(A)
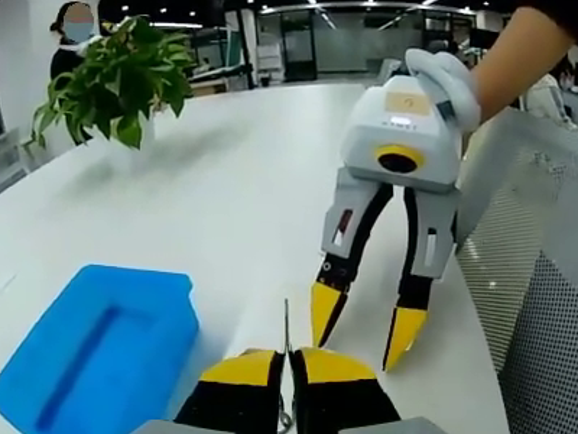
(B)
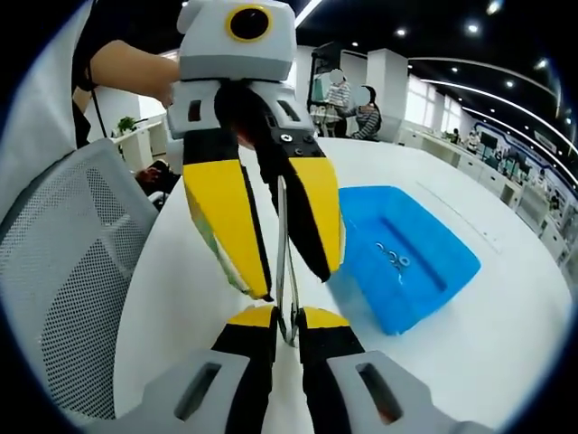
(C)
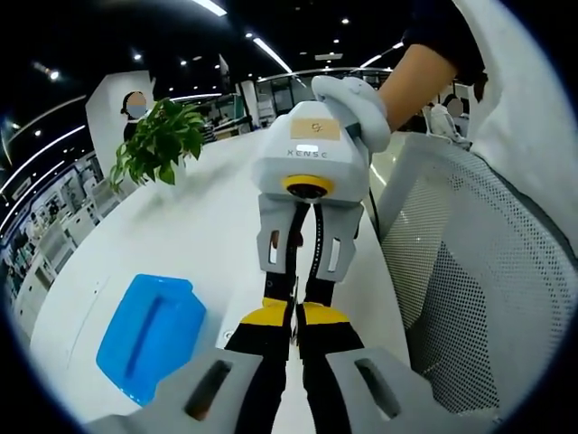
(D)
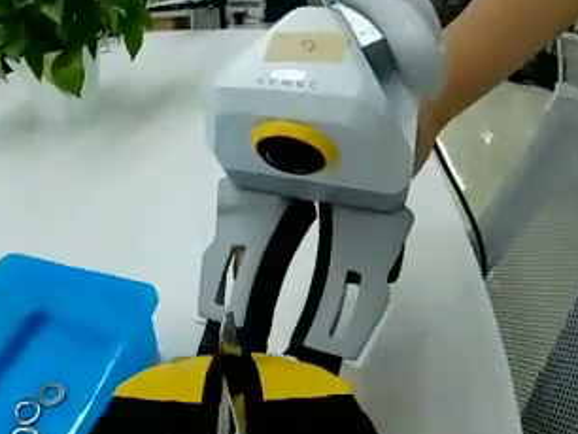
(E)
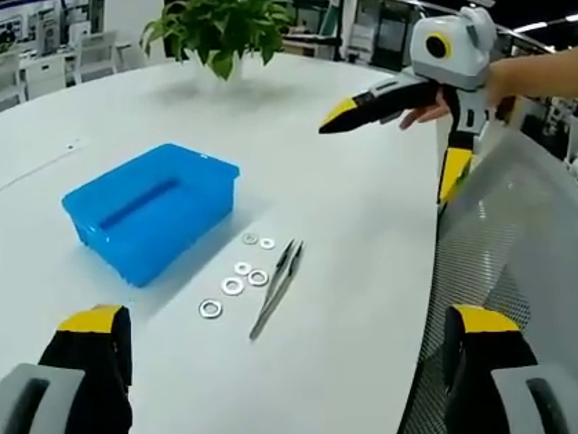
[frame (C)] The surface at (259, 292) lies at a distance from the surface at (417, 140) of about 308 mm.
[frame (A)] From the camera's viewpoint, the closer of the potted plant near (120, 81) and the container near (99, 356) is the container.
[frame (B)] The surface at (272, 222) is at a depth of 246 mm.
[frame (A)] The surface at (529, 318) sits 189 mm from the camera.
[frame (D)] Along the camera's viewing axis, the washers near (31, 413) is 179 mm out.
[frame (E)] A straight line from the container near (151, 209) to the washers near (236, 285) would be 148 mm long.
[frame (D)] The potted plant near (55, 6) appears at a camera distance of 414 mm.
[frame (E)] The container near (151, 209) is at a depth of 316 mm.
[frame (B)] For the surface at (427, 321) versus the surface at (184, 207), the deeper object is the surface at (184, 207).
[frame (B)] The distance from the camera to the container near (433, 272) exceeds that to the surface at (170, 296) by 29 mm.
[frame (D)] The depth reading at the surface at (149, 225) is 360 mm.
